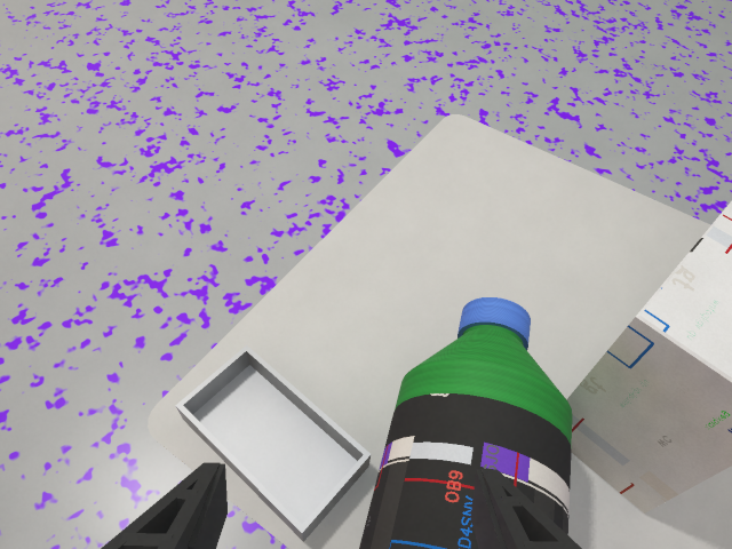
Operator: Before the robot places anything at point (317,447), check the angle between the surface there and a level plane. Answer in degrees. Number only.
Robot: 0
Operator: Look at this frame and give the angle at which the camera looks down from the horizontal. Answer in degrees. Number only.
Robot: 53
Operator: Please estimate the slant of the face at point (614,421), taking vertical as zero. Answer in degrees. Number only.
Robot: 0
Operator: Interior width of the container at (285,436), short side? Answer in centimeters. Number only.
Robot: 4
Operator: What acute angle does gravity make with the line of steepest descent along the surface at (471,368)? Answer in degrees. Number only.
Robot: 71
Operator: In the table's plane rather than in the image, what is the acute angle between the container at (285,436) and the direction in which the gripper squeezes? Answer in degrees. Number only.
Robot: 40
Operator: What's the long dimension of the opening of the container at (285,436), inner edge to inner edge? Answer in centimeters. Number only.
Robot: 7
